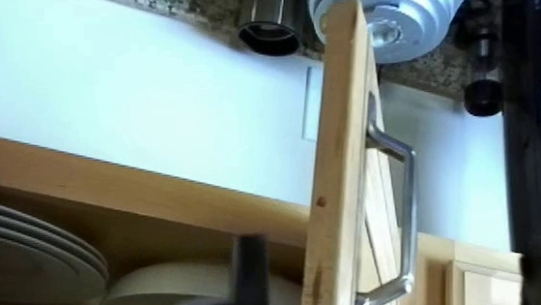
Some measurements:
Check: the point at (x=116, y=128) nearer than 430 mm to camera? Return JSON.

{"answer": false}

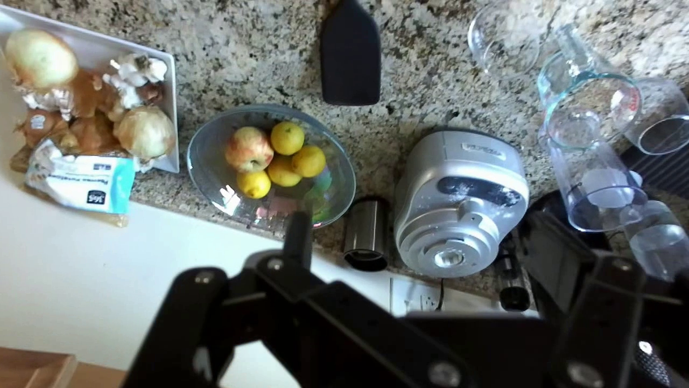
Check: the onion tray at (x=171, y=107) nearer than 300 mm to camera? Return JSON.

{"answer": false}

